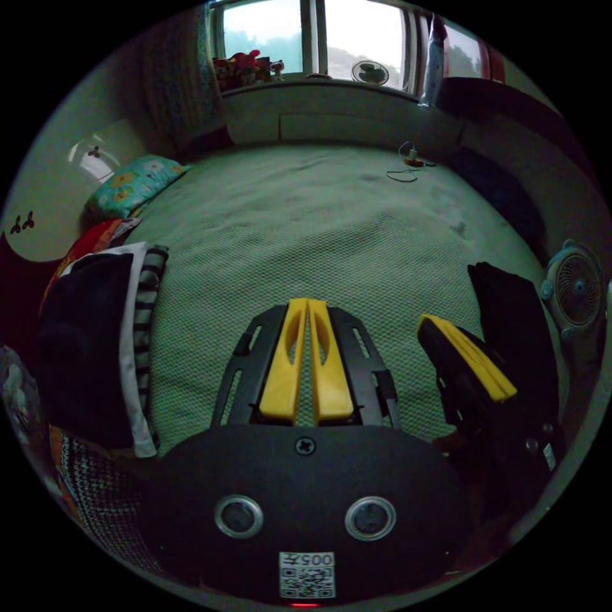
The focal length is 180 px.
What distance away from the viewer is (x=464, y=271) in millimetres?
334

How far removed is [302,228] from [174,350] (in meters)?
0.385

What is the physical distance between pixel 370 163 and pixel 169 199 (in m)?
1.012

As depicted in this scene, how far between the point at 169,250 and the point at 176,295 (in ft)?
0.612

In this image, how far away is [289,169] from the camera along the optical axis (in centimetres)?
63.0

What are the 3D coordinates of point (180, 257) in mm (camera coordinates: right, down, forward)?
(-325, -135, 376)

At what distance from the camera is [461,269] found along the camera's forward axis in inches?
13.31

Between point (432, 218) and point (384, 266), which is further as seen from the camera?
point (432, 218)

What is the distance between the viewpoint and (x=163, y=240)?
0.428 meters

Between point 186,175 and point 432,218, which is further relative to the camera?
point 186,175

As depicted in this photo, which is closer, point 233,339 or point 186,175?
point 233,339

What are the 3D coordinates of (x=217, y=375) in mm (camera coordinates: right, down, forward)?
(-146, 105, 257)

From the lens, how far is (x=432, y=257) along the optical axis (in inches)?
14.08

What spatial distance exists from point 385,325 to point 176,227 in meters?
0.658

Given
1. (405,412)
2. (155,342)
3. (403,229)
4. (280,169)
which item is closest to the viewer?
(405,412)

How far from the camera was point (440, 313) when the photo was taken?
29.0cm

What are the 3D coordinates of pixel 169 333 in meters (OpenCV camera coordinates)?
(-0.274, 0.044, 0.290)

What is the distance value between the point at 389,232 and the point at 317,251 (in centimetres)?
20.0

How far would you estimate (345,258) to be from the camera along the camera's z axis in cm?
36.0

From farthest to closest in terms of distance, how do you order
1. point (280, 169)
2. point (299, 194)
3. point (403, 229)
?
point (280, 169)
point (299, 194)
point (403, 229)

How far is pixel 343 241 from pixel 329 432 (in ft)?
1.285

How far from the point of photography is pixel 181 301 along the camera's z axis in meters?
0.320

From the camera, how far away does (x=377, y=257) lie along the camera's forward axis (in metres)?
0.360
